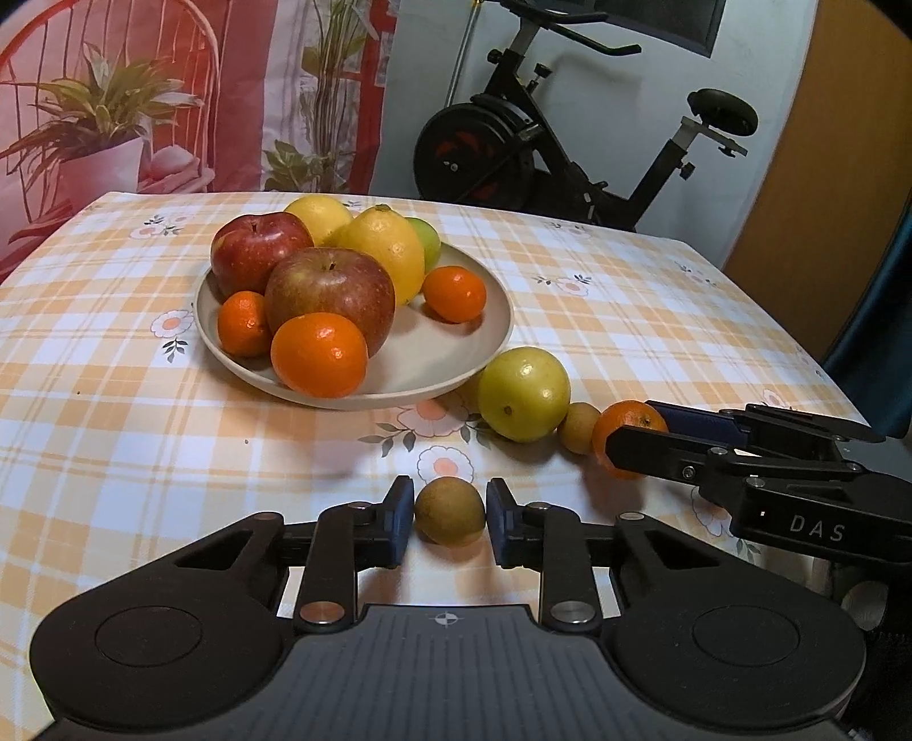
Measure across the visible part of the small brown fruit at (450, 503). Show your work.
Actual size ≈ 2.8 cm
Opposite edges: (450, 476), (450, 547)
Apparent size = 547 - 476 = 71 px
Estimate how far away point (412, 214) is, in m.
0.429
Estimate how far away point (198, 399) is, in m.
0.196
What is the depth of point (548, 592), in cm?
6.5
